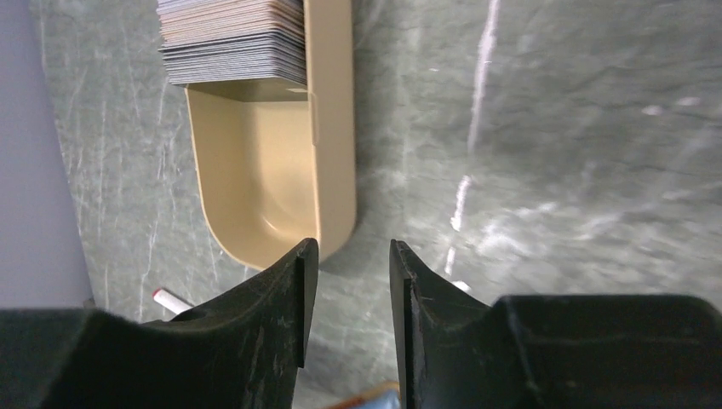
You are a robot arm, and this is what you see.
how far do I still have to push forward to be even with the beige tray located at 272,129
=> Approx. 4.7 inches
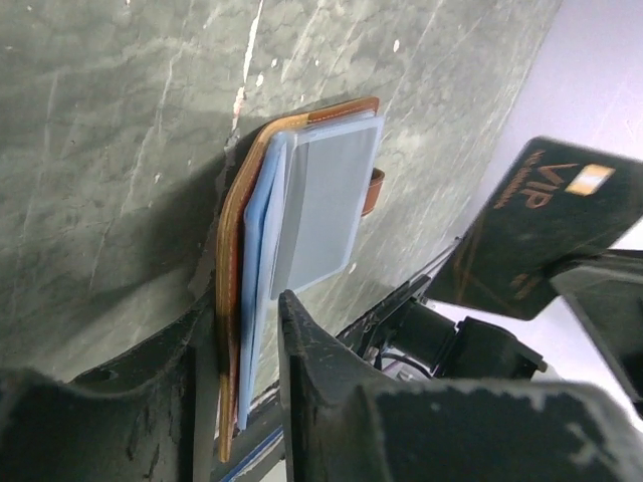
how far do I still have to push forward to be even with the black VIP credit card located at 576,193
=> Approx. 1.2 inches
